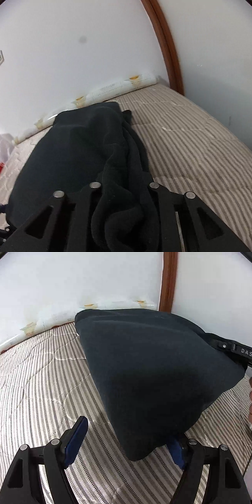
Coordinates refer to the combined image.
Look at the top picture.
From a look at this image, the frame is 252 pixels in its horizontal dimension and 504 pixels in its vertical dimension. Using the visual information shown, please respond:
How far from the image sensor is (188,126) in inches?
9.16

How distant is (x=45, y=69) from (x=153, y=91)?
47.0 cm

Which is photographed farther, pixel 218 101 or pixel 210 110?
pixel 210 110

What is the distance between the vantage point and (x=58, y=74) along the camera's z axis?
1.367 ft

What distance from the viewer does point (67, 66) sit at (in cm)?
41.0

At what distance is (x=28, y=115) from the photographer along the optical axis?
1.508ft

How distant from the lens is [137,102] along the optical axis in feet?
1.289

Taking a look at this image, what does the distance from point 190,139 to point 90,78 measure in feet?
1.423

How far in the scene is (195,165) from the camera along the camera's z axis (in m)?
0.158

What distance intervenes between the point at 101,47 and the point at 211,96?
1.493 ft

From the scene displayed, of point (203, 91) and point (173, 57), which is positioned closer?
point (203, 91)

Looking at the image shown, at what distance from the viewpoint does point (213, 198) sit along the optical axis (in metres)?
0.104

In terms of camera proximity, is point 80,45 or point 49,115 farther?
point 49,115

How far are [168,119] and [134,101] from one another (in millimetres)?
165

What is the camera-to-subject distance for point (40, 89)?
42.3cm

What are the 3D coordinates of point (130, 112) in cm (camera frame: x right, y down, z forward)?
(1.3, -4.1, 34.6)

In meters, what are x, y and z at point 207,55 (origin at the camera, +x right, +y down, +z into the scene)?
(0.247, -0.215, 0.248)

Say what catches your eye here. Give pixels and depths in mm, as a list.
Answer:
- white wall (84, 58): 411 mm
